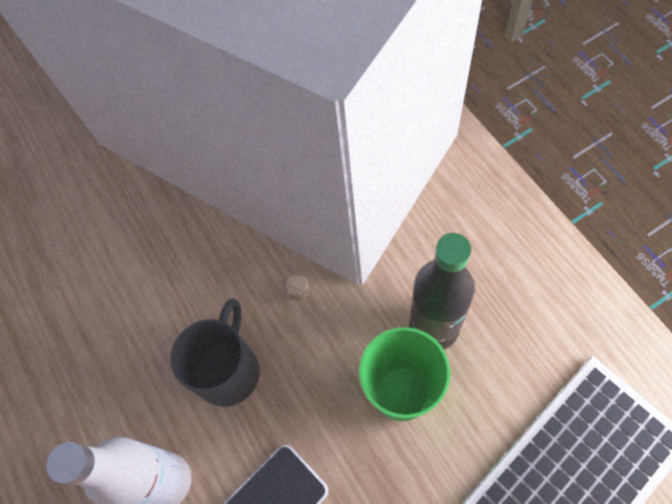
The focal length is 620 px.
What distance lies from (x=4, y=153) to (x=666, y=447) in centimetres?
91.7

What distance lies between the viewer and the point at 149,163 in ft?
2.695

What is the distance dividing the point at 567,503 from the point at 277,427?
318mm

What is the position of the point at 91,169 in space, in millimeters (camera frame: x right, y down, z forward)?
(-337, -114, 864)

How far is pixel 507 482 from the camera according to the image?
64.8cm

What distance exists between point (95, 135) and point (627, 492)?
0.782m

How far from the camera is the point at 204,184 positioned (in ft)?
2.514

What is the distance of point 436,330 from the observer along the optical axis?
2.126 feet

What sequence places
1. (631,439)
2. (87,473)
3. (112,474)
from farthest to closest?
(631,439), (112,474), (87,473)

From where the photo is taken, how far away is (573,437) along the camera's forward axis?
661mm

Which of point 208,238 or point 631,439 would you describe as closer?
point 631,439

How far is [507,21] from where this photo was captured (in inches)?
78.11

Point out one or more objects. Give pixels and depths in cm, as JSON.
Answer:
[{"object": "mug", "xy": [216, 359], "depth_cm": 73.8}, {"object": "bottle", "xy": [122, 471], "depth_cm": 53.6}, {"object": "cup", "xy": [404, 373], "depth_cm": 71.5}]

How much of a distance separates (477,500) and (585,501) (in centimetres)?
11.0

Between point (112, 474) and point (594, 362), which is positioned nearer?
point (112, 474)

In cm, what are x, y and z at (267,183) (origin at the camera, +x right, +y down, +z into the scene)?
(-7.1, -7.1, 64.2)

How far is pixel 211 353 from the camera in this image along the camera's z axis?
742 millimetres

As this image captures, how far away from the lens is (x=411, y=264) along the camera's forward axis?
77.3 cm
